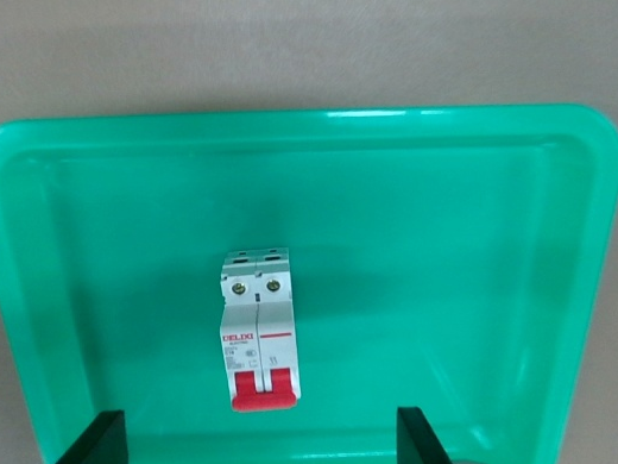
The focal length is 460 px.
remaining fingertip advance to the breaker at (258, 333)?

Depth-wise, along the approach, the breaker at (258, 333) lies in front of the fingers by 5.8 cm.

